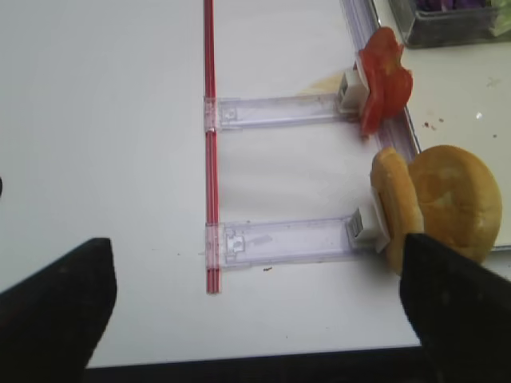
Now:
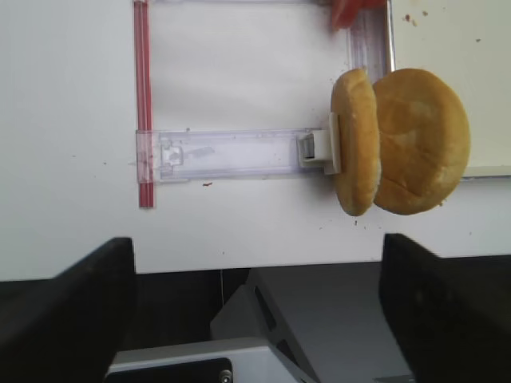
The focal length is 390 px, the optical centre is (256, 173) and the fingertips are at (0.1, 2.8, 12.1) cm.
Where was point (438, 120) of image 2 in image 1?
[465, 175]
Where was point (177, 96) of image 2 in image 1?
[240, 195]
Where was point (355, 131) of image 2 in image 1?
[393, 187]
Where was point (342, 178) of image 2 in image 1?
[392, 244]
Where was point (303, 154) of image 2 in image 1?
[352, 234]
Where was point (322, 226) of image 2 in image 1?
[383, 307]
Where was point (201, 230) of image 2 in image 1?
[264, 313]
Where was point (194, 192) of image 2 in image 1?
[256, 277]
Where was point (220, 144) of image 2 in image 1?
[277, 232]
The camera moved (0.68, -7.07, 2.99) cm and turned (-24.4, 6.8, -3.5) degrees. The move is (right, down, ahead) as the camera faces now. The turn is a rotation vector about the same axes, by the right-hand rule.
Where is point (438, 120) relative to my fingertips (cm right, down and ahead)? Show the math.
Same point in image 1: (465, 175)
Lens distortion: small
Corrected for the turn = (465, 175) rotated by (24.4, -6.8, 3.5) degrees = (428, 16)
Parallax in y = 16 - 120 = -104 px
Pixels from centre = 16 - 173 = -157 px
Depth = (focal length * move down - pixels from centre * move ahead) / parallax = (390 * (-7.07) - (-157) * 2.99) / (-104) = (-2757.3 - (-469.43)) / (-104) = -2287.87 / (-104) = 22.0 cm
Right of the camera = (x - centre x) * depth / focal length = (438 - 256) * 22.0 / 390 = 10.3 cm
Down from the camera = (y - centre y) * depth / focal length = (120 - 173) * 22.0 / 390 = -3.0 cm
From the fingertips = (right, down, depth) - fingertips = (10.3, -3.0, 22.0) - (0.1, 2.8, 12.1) = (10.2, -5.8, 9.9) cm
Between the fingers? no
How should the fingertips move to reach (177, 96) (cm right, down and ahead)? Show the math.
Same point in image 1: (240, 195)
Lens distortion: small
Corrected for the turn = (240, 195) rotated by (24.4, -6.8, 3.5) degrees = (194, 18)
Parallax in y = 18 - 96 = -78 px
Pixels from centre = 18 - 173 = -155 px
Depth = (focal length * move down - pixels from centre * move ahead) / parallax = (390 * (-7.07) - (-155) * 2.99) / (-78) = (-2757.3 - (-463.45)) / (-78) = -2293.85 / (-78) = 29.4 cm
Right of the camera = (x - centre x) * depth / focal length = (177 - 256) * 29.4 / 390 = -6.0 cm
Down from the camera = (y - centre y) * depth / focal length = (96 - 173) * 29.4 / 390 = -5.8 cm
From the fingertips = (right, down, depth) - fingertips = (-6.0, -5.8, 29.4) - (0.1, 2.8, 12.1) = (-6.1, -8.6, 17.3) cm
Between the fingers? no
